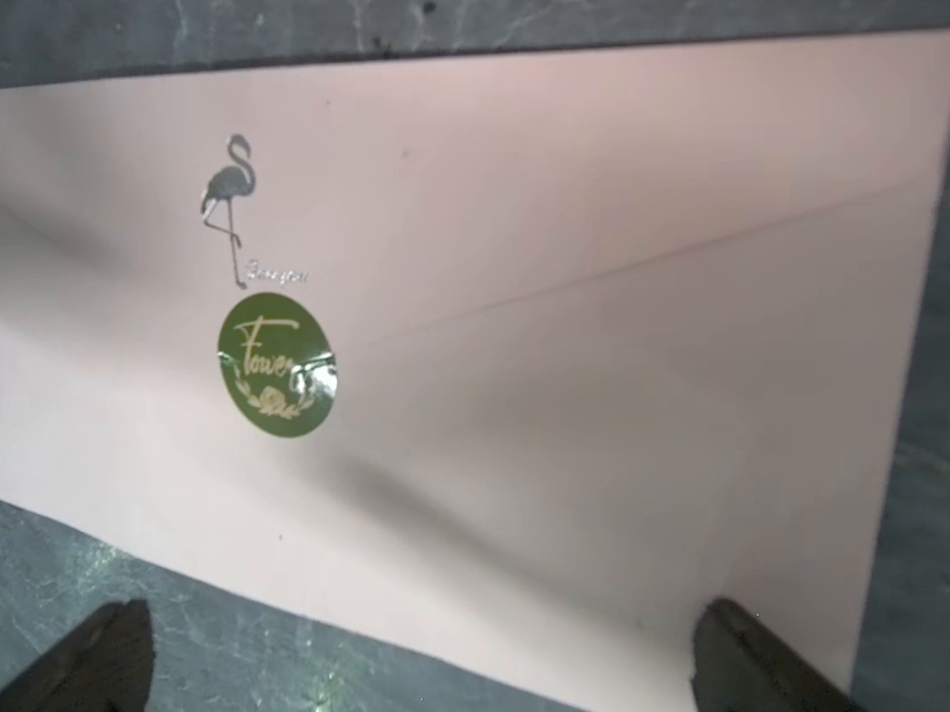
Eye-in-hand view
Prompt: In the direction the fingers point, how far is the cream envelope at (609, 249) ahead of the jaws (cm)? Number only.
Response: 2.6

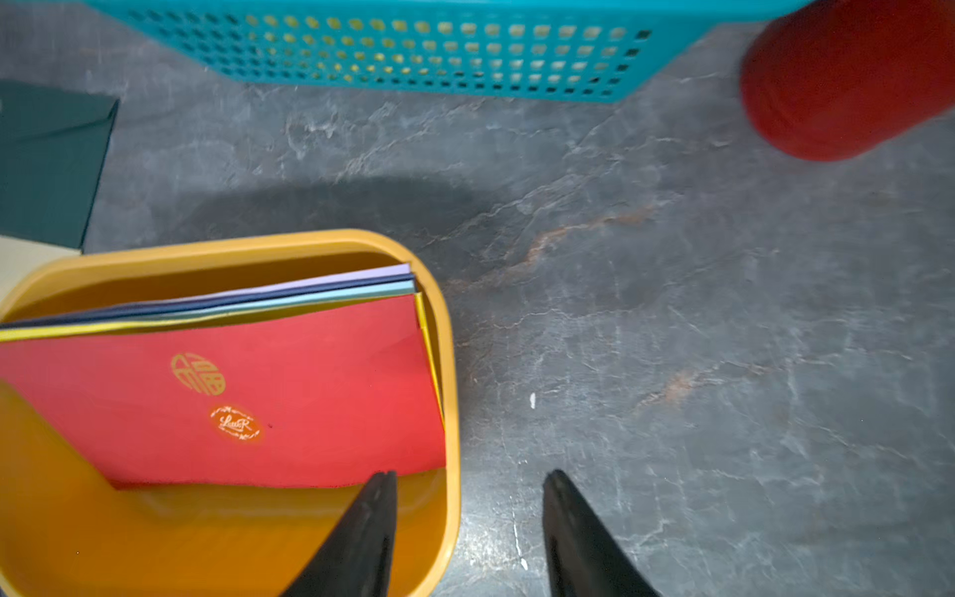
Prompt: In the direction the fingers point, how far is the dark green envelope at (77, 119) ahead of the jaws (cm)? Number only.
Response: 22.2

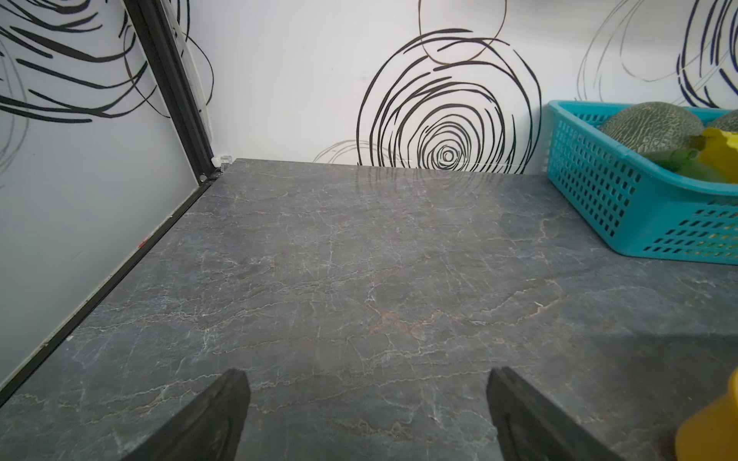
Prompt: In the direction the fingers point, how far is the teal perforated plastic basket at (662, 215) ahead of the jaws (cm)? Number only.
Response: 16.9

